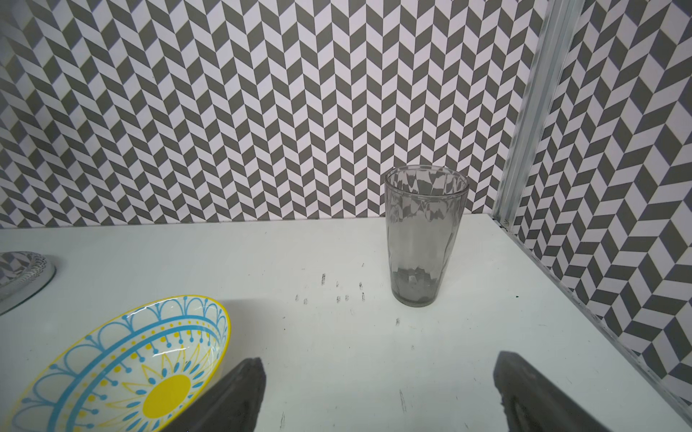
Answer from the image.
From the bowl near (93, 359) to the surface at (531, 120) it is 24 inches.
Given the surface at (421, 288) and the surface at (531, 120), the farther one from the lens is the surface at (531, 120).
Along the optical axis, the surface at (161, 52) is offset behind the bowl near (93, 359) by 6 inches.
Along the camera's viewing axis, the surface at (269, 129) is 16 inches out.
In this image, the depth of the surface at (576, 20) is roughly 13 inches.
